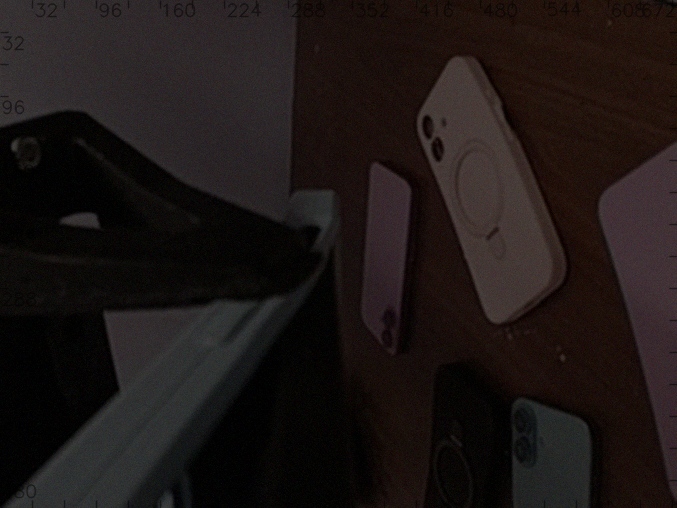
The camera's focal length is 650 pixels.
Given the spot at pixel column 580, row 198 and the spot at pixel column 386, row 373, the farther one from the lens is the spot at pixel column 386, row 373.
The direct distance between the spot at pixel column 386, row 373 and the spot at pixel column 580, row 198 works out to 28.8 cm.
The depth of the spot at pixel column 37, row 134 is 12.1 cm.
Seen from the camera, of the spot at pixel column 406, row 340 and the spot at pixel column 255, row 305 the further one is the spot at pixel column 406, row 340.
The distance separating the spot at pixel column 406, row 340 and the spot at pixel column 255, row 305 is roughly 42.9 cm.
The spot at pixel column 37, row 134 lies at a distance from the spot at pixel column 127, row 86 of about 62.0 cm.
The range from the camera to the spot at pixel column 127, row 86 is 69.2 cm.
